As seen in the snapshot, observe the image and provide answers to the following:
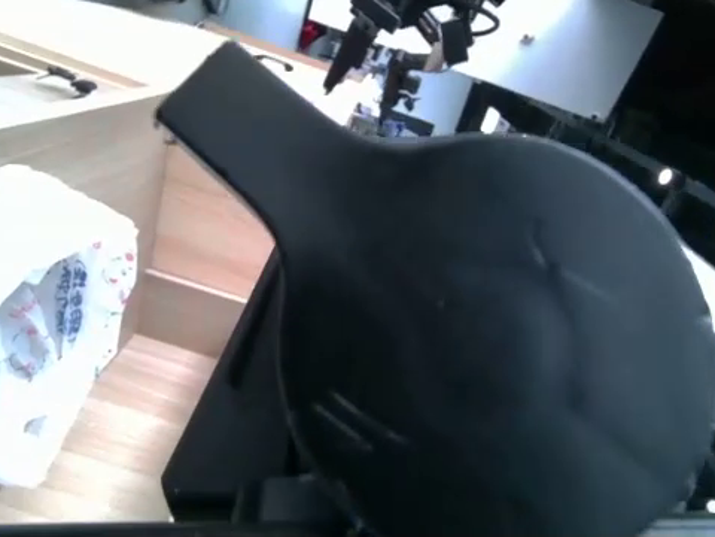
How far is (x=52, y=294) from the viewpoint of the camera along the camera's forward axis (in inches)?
22.81

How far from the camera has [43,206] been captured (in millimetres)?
423

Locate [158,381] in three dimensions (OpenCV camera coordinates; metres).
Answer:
(-0.351, 0.198, 0.852)

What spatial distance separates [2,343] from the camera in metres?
0.504

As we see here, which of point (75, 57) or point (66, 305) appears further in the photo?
point (75, 57)

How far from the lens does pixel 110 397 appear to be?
79.1 cm

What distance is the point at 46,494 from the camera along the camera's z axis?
0.627 m

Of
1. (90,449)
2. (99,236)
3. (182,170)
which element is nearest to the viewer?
(99,236)

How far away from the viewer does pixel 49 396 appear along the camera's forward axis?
53.8 centimetres

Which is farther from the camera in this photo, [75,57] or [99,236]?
[75,57]

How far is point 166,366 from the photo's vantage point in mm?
887

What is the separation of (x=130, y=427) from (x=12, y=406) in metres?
0.257

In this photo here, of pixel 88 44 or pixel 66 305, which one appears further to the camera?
pixel 88 44

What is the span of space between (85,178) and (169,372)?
0.425 meters

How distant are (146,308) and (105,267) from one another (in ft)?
1.172

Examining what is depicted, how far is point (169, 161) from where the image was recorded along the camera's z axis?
82.0cm

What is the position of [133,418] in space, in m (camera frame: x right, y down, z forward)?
(-0.359, 0.240, 0.771)

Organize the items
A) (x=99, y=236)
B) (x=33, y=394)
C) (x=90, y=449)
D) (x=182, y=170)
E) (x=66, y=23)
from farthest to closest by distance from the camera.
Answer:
1. (x=66, y=23)
2. (x=182, y=170)
3. (x=90, y=449)
4. (x=33, y=394)
5. (x=99, y=236)

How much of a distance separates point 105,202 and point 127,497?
407 mm

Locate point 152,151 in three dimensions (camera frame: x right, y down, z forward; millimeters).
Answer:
(-319, -183, 749)

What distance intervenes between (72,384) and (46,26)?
2.599ft

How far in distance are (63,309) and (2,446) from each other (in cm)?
23.4

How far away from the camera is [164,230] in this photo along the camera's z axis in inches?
34.23
